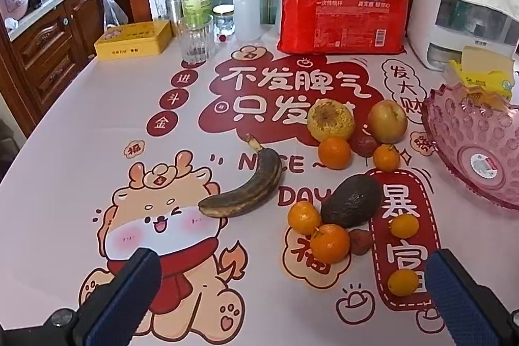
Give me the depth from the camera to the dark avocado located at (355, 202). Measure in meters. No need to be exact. Maybe 0.36 meters.
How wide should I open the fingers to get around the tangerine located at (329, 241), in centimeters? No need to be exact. It measures about 4 centimeters.
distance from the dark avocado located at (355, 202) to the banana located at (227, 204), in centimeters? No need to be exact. Approximately 15 centimeters.
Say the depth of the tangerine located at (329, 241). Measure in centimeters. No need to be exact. Around 33 centimeters.
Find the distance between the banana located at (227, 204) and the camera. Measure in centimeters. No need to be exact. About 37 centimeters from the camera.
